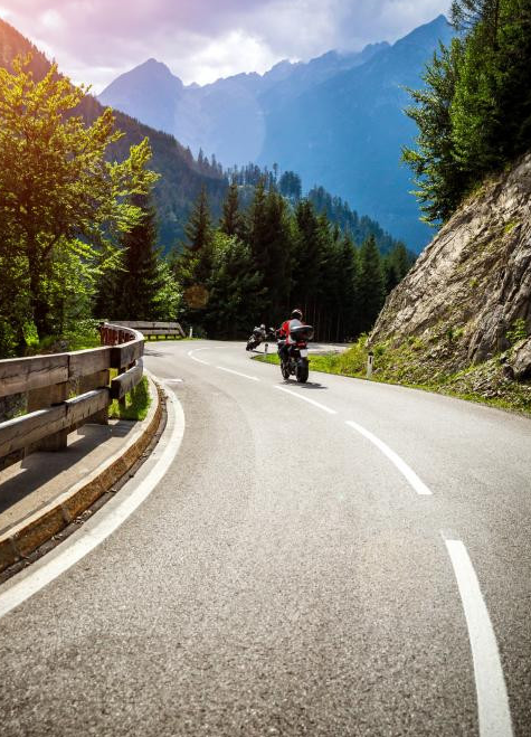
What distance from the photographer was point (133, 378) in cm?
877

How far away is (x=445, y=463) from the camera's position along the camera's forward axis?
6.34 metres

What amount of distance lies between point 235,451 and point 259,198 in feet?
155

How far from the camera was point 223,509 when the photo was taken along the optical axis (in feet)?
14.8

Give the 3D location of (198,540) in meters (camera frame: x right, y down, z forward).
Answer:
(-0.52, 1.34, 3.83)

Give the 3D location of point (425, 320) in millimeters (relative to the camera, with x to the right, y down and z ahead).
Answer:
(5790, -1734, 18219)

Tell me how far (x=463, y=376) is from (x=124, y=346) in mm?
9975

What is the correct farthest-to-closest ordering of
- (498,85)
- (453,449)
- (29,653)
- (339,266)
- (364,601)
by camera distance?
1. (339,266)
2. (498,85)
3. (453,449)
4. (364,601)
5. (29,653)

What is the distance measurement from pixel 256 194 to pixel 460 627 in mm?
51041

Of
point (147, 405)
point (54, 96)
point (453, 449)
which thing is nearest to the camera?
point (453, 449)

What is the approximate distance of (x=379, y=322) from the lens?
71.8ft

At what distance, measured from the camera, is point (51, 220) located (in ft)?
52.5

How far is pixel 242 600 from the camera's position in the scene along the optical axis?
2998 millimetres

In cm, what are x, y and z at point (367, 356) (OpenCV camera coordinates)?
(407, -48, 2005)

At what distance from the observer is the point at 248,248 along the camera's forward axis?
157 ft

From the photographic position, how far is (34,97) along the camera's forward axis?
15.2 metres

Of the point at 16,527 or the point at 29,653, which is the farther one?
the point at 16,527

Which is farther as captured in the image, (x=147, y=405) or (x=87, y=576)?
(x=147, y=405)

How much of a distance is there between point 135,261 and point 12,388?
36256 millimetres

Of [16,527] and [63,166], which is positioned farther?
[63,166]

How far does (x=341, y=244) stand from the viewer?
6814 centimetres

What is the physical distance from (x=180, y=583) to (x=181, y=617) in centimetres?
39

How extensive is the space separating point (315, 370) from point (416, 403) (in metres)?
9.08
